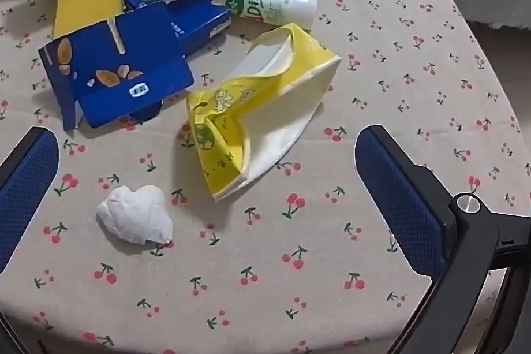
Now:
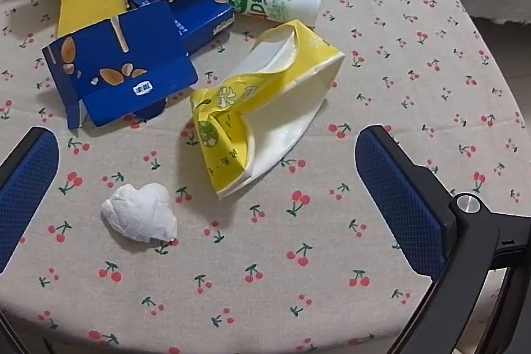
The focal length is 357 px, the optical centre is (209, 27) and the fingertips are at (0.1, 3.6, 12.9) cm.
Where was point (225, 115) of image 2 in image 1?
[222, 117]
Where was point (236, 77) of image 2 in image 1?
[233, 79]
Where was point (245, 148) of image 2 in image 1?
[241, 150]
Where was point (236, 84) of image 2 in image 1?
[233, 87]
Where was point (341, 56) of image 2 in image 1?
[338, 59]
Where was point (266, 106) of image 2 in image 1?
[263, 109]
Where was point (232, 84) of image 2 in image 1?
[229, 86]
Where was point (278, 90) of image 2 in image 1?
[274, 93]
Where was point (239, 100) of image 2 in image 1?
[235, 103]
